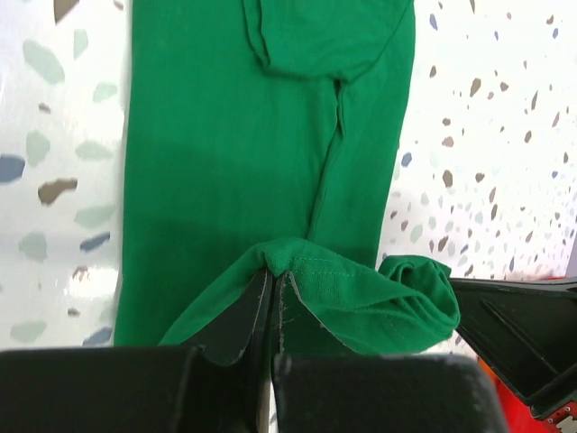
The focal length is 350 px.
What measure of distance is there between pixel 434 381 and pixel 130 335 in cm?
21.5

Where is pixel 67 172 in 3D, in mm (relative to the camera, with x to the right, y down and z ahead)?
(-119, -25, 183)

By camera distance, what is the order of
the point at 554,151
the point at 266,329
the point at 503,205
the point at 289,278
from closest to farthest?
the point at 266,329 < the point at 289,278 < the point at 503,205 < the point at 554,151

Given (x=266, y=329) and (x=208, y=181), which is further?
(x=208, y=181)

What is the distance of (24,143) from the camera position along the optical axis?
17.1 cm

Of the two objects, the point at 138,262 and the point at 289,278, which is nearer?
the point at 289,278

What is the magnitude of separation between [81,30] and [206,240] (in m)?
0.129

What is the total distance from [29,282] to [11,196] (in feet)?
0.150

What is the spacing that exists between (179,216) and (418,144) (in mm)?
234

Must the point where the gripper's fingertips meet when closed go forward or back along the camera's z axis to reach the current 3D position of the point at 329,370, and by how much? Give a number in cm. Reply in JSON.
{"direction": "back", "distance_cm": 11.6}

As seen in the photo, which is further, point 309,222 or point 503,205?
point 503,205

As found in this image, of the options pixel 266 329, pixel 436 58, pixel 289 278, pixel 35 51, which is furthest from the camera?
pixel 436 58

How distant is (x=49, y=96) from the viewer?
0.569 feet

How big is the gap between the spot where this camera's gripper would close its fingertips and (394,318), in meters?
0.063

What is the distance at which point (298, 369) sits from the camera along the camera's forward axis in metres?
0.032

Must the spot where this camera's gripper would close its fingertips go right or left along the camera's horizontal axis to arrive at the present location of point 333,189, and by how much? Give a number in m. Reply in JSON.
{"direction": "right", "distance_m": 0.037}

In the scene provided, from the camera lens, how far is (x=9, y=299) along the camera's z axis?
0.584 feet

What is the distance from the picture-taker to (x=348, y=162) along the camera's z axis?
0.881ft

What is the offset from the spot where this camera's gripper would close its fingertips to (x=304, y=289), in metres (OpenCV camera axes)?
(0.012, 0.005, 0.002)

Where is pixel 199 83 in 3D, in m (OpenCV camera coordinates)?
(-0.056, -0.081, 0.208)

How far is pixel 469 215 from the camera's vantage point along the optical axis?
40.1cm

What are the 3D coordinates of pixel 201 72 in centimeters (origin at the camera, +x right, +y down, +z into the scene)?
(-5.5, -8.7, 20.8)

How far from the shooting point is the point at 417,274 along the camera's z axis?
0.635 feet

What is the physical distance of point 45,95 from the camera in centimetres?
17.3

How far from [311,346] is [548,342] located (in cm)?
18.2

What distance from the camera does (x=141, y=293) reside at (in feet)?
0.678

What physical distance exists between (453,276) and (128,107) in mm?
371
